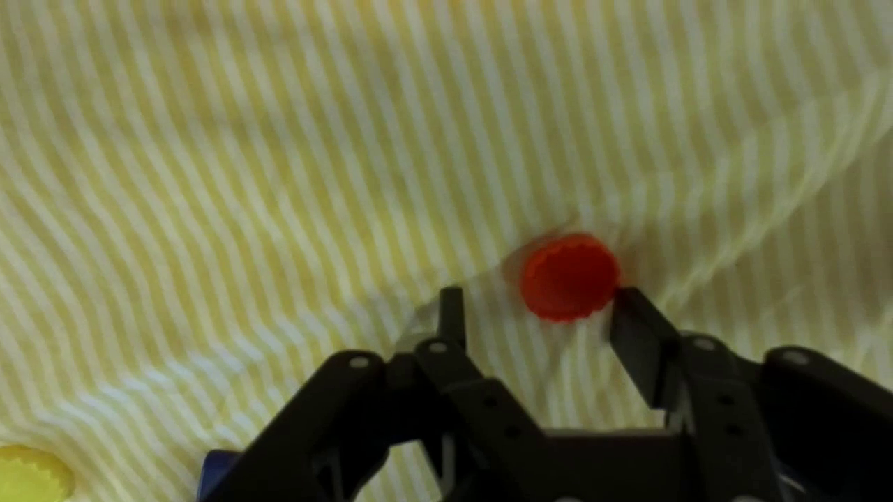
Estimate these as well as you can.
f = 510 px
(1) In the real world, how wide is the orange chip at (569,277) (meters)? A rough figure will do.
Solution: 0.03 meters
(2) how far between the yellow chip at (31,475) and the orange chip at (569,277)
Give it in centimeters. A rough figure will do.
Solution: 20 centimeters
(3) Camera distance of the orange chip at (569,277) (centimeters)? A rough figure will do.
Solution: 16 centimeters
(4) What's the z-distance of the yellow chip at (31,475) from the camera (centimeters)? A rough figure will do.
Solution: 18 centimeters
